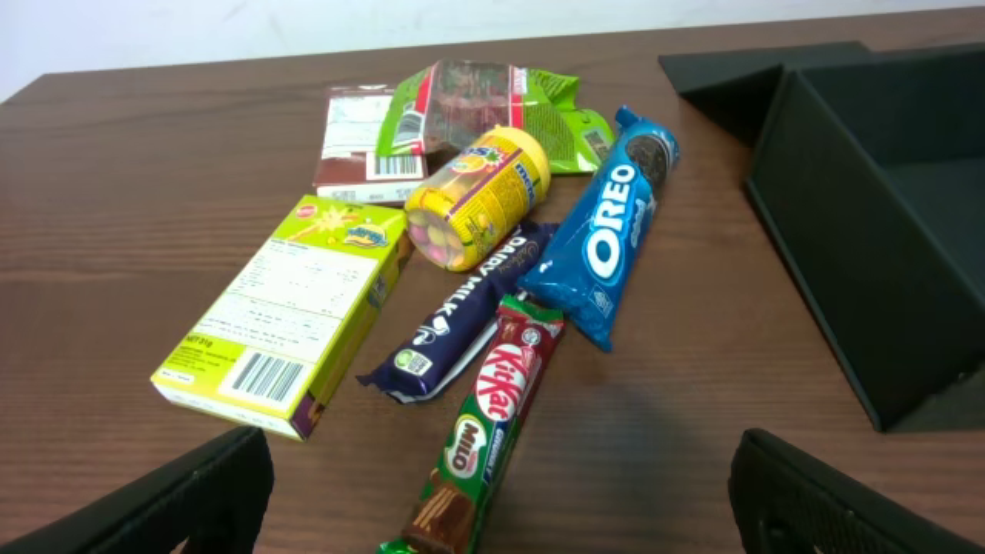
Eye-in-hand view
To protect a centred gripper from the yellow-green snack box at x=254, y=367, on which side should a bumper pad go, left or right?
left

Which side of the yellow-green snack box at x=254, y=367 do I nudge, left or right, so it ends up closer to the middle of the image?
left

